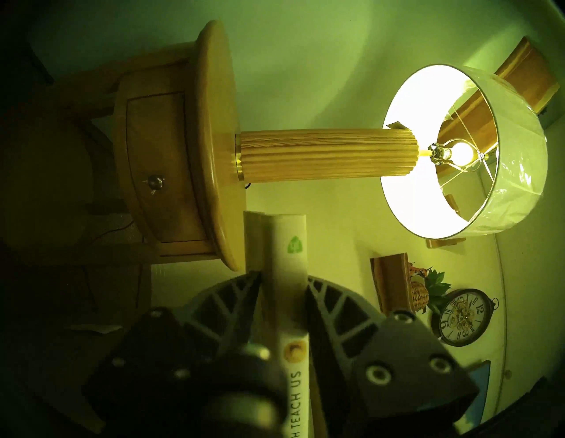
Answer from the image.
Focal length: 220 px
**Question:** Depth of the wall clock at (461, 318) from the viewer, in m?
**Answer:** 1.163 m

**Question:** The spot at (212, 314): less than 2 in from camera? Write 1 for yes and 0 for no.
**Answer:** 0

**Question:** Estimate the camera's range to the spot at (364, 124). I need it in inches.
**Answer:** 36.9 in

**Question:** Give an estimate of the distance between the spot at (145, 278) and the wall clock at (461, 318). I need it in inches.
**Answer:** 76.9 in

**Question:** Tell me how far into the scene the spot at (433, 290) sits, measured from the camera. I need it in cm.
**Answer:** 110.5 cm

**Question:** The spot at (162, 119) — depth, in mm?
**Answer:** 240 mm

